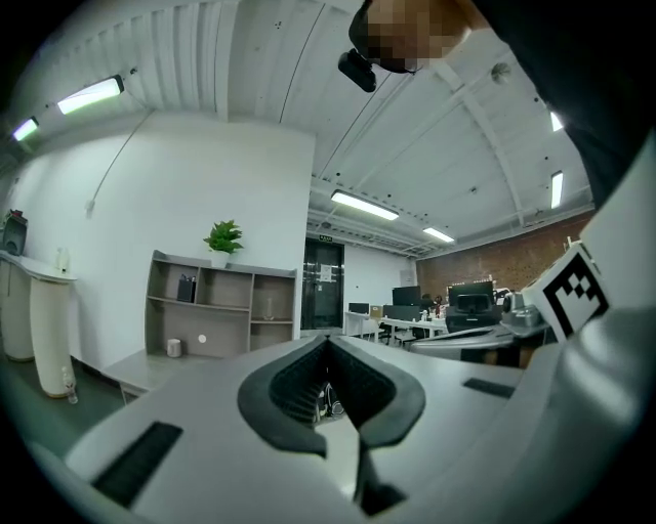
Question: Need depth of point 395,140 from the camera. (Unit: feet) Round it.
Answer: In camera coordinates, point 395,140 has a depth of 5 feet.

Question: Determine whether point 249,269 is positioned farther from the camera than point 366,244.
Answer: No.

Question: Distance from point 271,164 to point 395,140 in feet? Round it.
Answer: The estimated distance from point 271,164 to point 395,140 is 5 feet.

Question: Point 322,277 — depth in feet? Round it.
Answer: The picture puts point 322,277 at a depth of 13 feet.

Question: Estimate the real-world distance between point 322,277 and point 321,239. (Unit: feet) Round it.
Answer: The straight-line distance between point 322,277 and point 321,239 is 4 feet.

